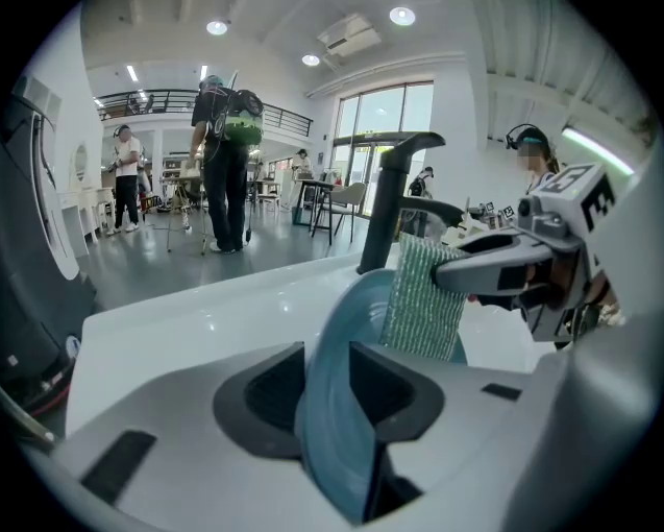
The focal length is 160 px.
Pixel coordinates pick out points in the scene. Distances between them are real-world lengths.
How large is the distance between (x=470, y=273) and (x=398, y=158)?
0.494 feet

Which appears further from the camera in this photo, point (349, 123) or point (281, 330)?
point (349, 123)

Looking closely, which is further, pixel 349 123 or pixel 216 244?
pixel 349 123

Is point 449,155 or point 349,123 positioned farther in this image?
point 349,123

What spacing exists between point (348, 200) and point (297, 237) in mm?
793

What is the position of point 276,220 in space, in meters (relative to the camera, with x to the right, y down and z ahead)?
(-0.991, -0.817, 2.658)

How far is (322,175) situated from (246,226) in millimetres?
4069

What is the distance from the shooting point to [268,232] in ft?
6.55

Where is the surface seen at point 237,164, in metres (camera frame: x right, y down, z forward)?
(-0.729, -0.788, 0.969)

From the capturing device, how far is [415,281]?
13.2 centimetres

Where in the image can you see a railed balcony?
(154, 100)

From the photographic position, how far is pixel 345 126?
177.51 inches

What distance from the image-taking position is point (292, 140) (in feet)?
15.93

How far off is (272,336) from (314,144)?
7.14m

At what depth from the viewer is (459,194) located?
2.64 m

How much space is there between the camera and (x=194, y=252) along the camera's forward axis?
1156 millimetres

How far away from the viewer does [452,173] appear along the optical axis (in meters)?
2.60

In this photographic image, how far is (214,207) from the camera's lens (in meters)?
1.03
